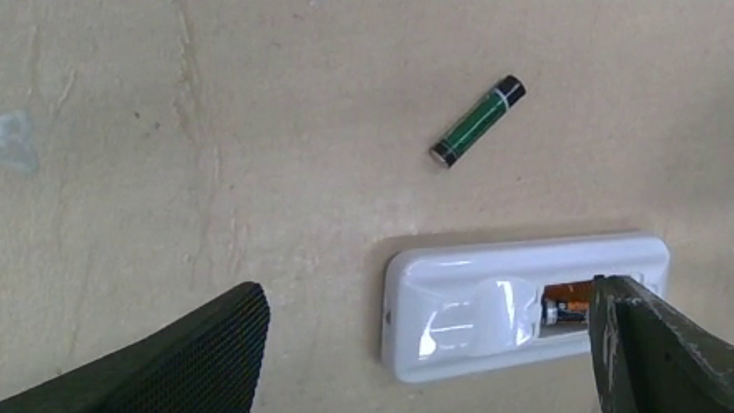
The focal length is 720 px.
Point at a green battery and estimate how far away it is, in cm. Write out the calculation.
Location: (506, 92)
Endpoints: (438, 160), (519, 81)
Apparent size = sqrt((519 - 438)^2 + (160 - 81)^2) = 113 px
Actual size ≈ 4.3 cm
Distance = focal length * actual size / apparent size = 720 * 4.3 / 113 = 27.4 cm
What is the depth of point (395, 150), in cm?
25.8
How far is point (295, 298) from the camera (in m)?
0.248
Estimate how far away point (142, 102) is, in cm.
21.3
